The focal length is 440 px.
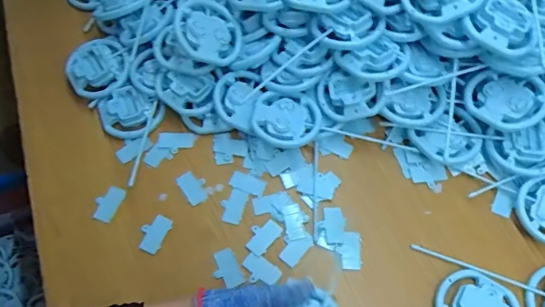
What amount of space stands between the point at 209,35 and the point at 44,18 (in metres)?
0.477

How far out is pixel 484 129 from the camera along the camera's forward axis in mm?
673

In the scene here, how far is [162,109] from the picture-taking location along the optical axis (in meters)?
0.704

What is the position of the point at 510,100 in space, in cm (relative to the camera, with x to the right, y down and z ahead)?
(33.6, -7.5, 61.9)

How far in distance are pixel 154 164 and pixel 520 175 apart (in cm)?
54.0

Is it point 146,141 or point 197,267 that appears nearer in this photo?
point 197,267

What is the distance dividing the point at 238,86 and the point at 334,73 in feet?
0.494

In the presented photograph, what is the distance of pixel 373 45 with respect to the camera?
24.68 inches

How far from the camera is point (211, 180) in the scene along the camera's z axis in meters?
0.657

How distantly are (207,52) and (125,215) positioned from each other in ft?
0.879

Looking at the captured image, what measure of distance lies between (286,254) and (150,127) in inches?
11.76

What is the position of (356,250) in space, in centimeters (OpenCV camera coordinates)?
(11.6, 13.3, 60.4)

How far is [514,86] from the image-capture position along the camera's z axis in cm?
63.6

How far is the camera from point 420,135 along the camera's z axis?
65.9 centimetres

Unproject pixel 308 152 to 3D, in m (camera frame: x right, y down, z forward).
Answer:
(0.055, -0.002, 0.671)

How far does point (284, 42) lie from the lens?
674mm

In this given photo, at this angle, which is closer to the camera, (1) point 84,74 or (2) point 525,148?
(2) point 525,148

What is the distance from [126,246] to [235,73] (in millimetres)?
302

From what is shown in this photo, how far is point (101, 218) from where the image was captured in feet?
2.091

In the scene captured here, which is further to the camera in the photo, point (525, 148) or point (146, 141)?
point (146, 141)

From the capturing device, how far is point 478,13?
57.5 centimetres
